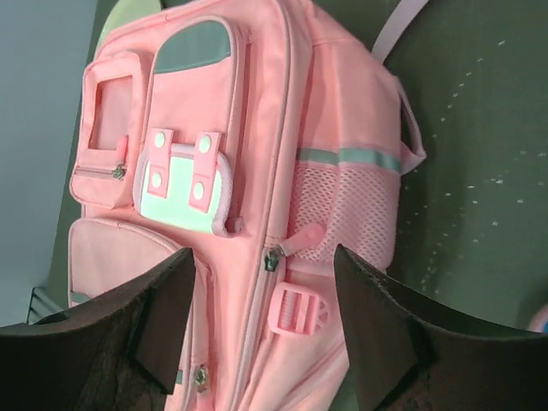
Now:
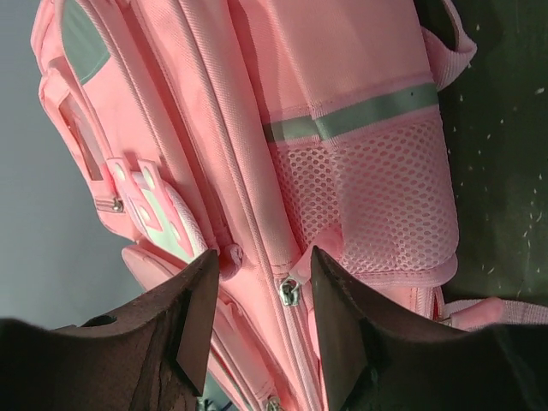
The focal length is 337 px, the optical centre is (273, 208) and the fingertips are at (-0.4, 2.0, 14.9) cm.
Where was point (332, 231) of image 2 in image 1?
[318, 226]
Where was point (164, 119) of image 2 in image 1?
[239, 113]
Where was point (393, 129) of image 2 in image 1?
[379, 172]
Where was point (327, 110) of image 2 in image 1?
[349, 146]
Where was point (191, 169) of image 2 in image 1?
[237, 153]
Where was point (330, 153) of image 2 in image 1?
[342, 171]
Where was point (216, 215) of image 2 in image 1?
[235, 192]
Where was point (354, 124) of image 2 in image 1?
[361, 159]
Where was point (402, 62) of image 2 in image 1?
[390, 143]
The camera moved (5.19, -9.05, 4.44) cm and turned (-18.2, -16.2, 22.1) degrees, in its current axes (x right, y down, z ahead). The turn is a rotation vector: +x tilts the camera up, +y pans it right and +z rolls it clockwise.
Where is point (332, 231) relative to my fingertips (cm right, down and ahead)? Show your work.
Same point in image 1: (318, 226)
Lens distortion: small
With the camera's turn undone = (318, 226) rotated by (18.2, 16.2, -22.1) degrees = (406, 74)
Disparity in y = 74 - 231 = -157 px
Pixels from centre = 74 - 208 = -134 px
Depth = (focal length × move down - pixels from centre × move ahead) / disparity = (337 × (-9.05) - (-134) × 4.44) / (-157) = (-3049.85 - (-594.96)) / (-157) = -2454.89 / (-157) = 15.6 cm
Right of the camera = (x - centre x) × depth / focal length = (332 - 273) × 15.6 / 337 = 2.7 cm
Down from the camera = (y - centre y) × depth / focal length = (231 - 208) × 15.6 / 337 = 1.1 cm
Offset = (right, down, depth) - fingertips = (2.7, 1.1, 15.6) - (-0.4, 2.0, 14.9) = (3.1, -0.9, 0.7) cm
Would the fingertips close on that exact spot? maybe
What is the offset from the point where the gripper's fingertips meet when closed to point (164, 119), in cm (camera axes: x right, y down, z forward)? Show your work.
Same point in image 1: (239, 113)
Lens distortion: small
With the camera's turn undone = (239, 113) rotated by (18.2, 16.2, -22.1) degrees = (274, -11)
Disparity in y = -11 - 119 = -130 px
Pixels from centre = -11 - 208 = -219 px
Depth = (focal length × move down - pixels from centre × move ahead) / disparity = (337 × (-9.05) - (-219) × 4.44) / (-130) = (-3049.85 - (-972.36)) / (-130) = -2077.49 / (-130) = 16.0 cm
Right of the camera = (x - centre x) × depth / focal length = (164 - 273) × 16.0 / 337 = -5.2 cm
Down from the camera = (y - centre y) × depth / focal length = (119 - 208) × 16.0 / 337 = -4.2 cm
Offset = (right, down, depth) - fingertips = (-5.2, -4.2, 16.0) - (-0.4, 2.0, 14.9) = (-4.8, -6.2, 1.1) cm
Would the fingertips close on that exact spot? no
